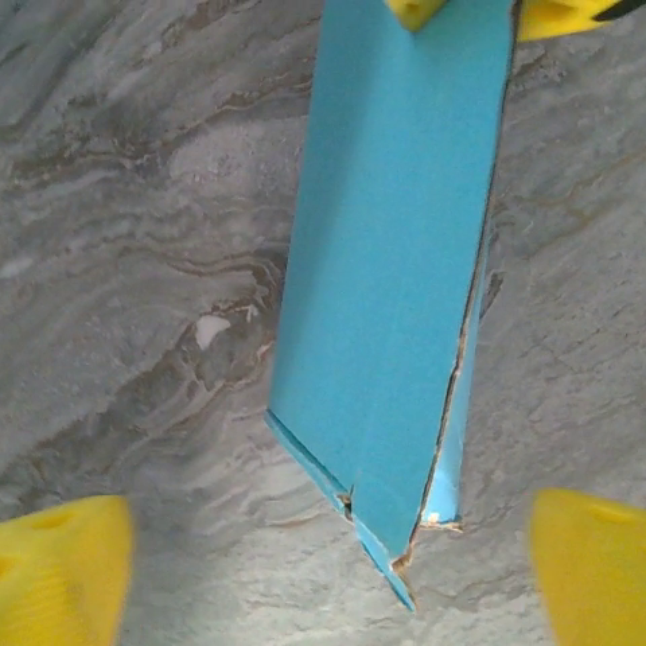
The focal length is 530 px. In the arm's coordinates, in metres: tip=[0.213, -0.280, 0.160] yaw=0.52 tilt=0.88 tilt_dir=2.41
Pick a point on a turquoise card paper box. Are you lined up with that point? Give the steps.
Turquoise card paper box: pixel (397, 249)
Going straight down, the gripper lands at: (448, 527)
Error right in the image ≈ 0.009 m, after correcting for the viewing angle (in raw pixels, the point is left of the landing spot)
Error up in the image ≈ 0.070 m
Image right, in the arm's axes = (cos(yaw), sin(yaw)) = (cos(0.52), sin(0.52)) = (0.868, 0.497)
Image up, in the arm's axes = (-sin(yaw), cos(yaw)) = (-0.497, 0.868)
Move = error right × image right + error up × image up = 0.009 × (0.868, 0.497) + 0.070 × (-0.497, 0.868) = (-0.027, 0.065) m
Target = tip + move = (0.213, -0.280) + (-0.027, 0.065) = (0.186, -0.215) m
Length of the move = √((-0.027)² + 0.065²) = 0.070 m
Lined up (within 0.02 m)? 0.070 ≥ 0.02, so no
